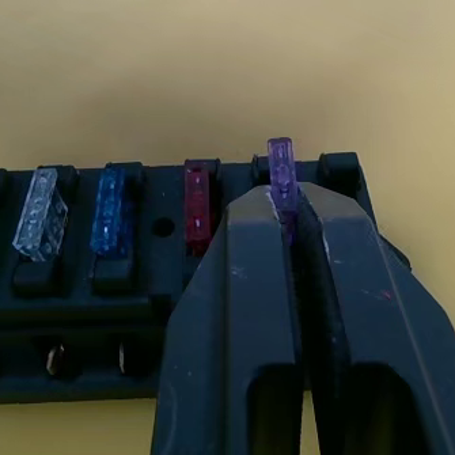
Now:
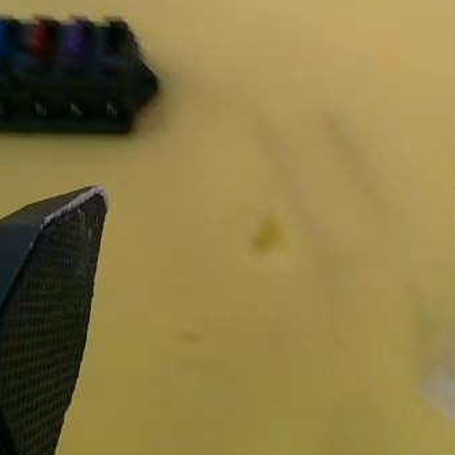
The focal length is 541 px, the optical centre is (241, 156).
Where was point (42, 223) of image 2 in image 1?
on the gripper
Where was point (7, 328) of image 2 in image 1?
on the gripper
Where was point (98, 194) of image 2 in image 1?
on the gripper
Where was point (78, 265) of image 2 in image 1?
on the gripper
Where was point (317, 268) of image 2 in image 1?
out of view
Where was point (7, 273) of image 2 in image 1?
on the gripper
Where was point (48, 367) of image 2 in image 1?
on the gripper
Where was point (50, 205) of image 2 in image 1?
on the gripper
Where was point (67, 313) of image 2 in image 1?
on the gripper
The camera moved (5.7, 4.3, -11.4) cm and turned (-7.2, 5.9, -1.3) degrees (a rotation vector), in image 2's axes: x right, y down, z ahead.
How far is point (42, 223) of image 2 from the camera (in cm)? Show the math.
In image 1: it moves with the camera, so can't triangulate
Depth ≈ 7.4 cm
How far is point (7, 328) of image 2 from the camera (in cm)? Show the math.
In image 1: it moves with the camera, so can't triangulate
Depth ≈ 6.1 cm
